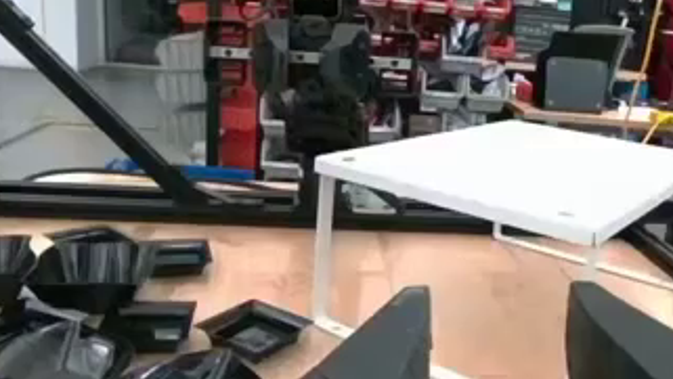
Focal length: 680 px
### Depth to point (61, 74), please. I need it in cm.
approx. 72.6 cm

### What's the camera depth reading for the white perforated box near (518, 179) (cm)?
approx. 47.3 cm

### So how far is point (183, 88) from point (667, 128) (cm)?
approx. 184.1 cm

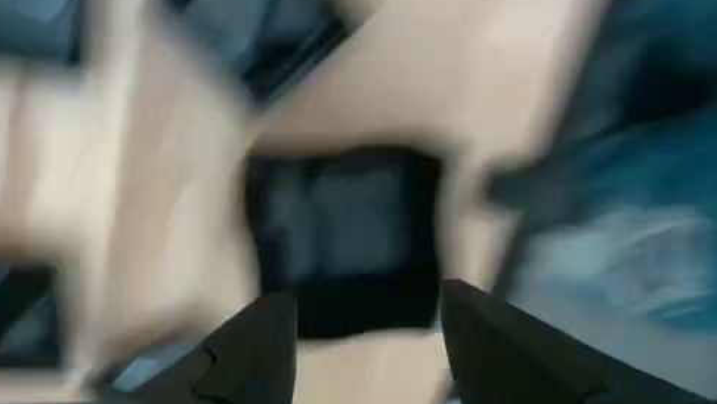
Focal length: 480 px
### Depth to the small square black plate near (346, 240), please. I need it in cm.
approx. 23.7 cm

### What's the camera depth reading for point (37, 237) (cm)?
approx. 21.6 cm

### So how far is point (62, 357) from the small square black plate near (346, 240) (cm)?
approx. 15.9 cm

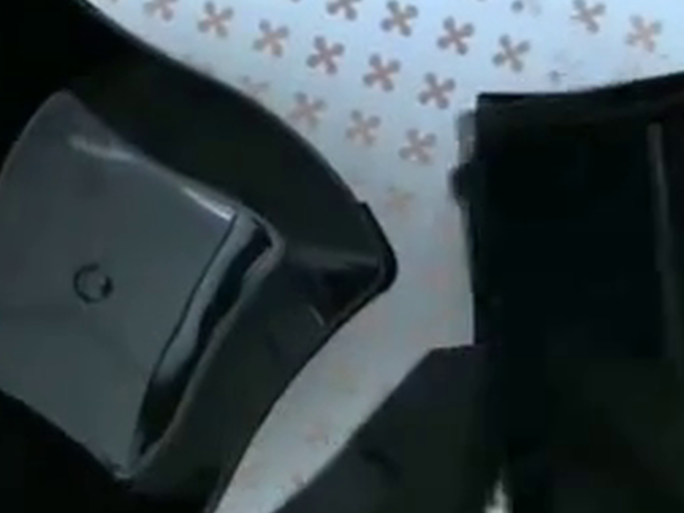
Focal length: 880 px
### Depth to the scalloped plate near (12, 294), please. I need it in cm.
approx. 16.8 cm

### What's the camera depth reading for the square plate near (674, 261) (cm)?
approx. 14.1 cm

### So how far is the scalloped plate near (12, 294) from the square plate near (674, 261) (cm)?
approx. 11.8 cm

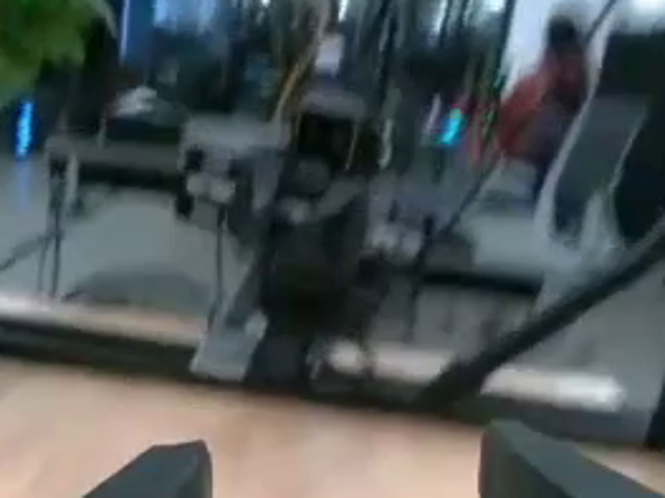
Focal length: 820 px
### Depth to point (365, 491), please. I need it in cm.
approx. 60.8 cm

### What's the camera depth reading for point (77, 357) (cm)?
approx. 74.8 cm

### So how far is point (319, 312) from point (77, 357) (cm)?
approx. 23.2 cm

